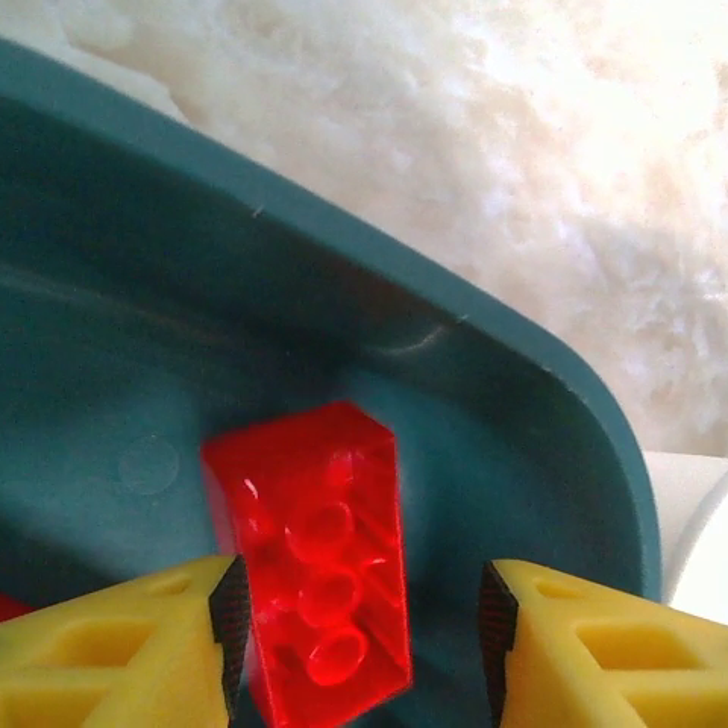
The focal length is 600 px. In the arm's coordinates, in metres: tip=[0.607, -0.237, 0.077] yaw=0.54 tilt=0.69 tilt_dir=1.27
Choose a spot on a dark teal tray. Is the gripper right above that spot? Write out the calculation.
Dark teal tray: at (67, 349)
Where the gripper would land: (304, 549)
Offset right in the picture ≈ -0.038 m
Offset up in the picture ≈ 0.037 m
Picture right, in the arm's axes = (cos(yaw), sin(yaw)) = (cos(0.54), sin(0.54)) = (0.858, 0.514)
Picture up, in the arm's axes = (-sin(yaw), cos(yaw)) = (-0.514, 0.858)
Move = offset right × picture right + offset up × picture up = -0.038 × (0.858, 0.514) + 0.037 × (-0.514, 0.858) = (-0.052, 0.012) m
Target = tip + move = (0.607, -0.237) + (-0.052, 0.012) = (0.555, -0.225) m
Distance to move = √((-0.052)² + 0.012²) = 0.053 m
Lined up (within 0.02 m)? 0.053 ≥ 0.02, so no
